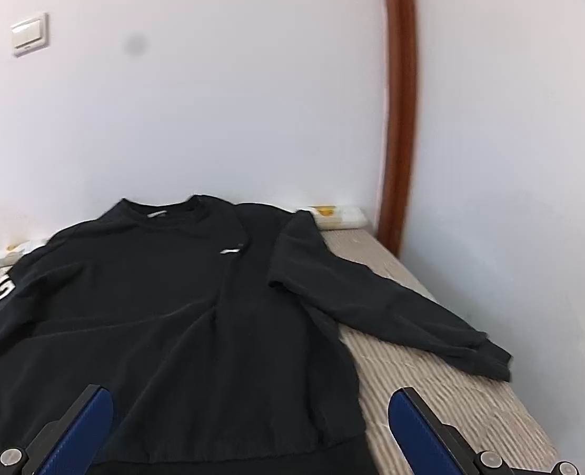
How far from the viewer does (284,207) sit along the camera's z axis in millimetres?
783

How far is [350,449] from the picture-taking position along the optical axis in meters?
0.26

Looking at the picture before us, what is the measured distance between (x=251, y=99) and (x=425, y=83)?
15.30 inches

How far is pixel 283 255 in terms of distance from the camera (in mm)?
547

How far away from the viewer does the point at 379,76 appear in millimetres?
710

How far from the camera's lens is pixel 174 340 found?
1.254 feet

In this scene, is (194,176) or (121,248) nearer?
(121,248)

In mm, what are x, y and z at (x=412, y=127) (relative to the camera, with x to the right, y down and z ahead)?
(284, -267, 720)

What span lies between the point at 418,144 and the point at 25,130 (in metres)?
0.89

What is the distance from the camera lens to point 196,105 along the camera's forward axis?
2.105ft

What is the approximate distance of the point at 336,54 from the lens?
0.67 meters

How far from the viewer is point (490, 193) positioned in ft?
1.73

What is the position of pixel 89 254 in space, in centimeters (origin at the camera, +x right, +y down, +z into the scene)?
(-40.2, 2.0, 57.2)

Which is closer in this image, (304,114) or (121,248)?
(121,248)

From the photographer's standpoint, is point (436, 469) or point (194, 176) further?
point (194, 176)

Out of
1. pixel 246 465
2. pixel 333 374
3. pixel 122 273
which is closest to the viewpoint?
pixel 246 465

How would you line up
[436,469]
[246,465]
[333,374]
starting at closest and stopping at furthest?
[436,469] → [246,465] → [333,374]

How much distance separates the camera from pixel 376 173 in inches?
32.13

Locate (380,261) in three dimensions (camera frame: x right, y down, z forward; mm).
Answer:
(166, 41, 610)

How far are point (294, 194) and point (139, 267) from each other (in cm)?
39.0

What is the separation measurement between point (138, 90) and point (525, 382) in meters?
0.92

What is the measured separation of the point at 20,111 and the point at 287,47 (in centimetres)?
60.1

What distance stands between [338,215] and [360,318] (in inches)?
14.17
